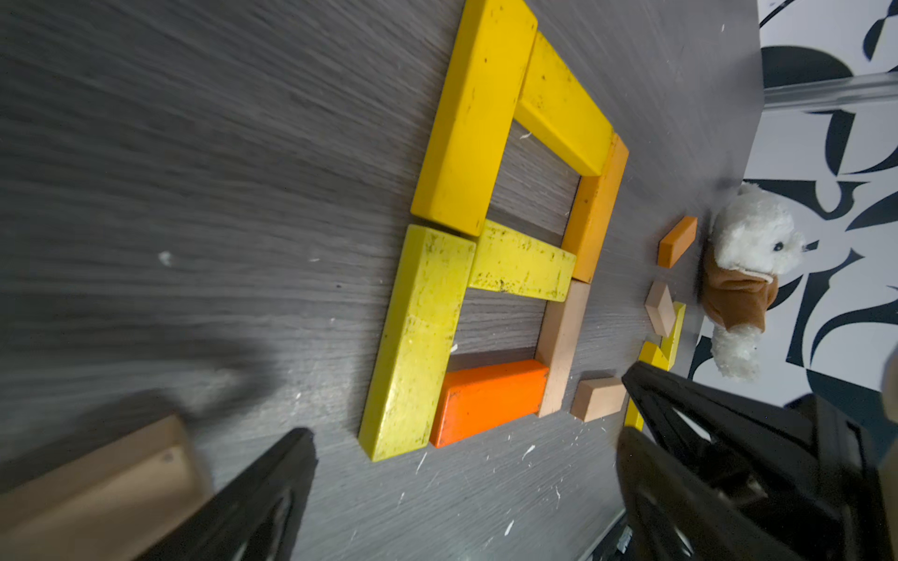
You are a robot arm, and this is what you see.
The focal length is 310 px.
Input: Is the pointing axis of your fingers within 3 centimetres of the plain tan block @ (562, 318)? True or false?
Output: False.
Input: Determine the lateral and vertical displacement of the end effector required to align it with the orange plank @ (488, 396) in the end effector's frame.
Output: Right 1.7 centimetres / down 4.2 centimetres.
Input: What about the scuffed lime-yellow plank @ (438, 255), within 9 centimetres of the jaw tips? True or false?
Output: True.
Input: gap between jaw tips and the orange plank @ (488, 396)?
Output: 7.2 centimetres.
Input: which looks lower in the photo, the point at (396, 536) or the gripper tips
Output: The point at (396, 536).
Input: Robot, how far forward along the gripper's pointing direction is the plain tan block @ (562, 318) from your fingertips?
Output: 10.5 centimetres.
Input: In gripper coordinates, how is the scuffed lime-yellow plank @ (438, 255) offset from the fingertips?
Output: Left 0.7 centimetres / up 3.7 centimetres / forward 5.0 centimetres.
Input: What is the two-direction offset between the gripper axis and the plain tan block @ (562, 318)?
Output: Right 6.8 centimetres / down 2.9 centimetres.
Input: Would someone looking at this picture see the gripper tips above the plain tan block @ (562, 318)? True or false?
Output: False.
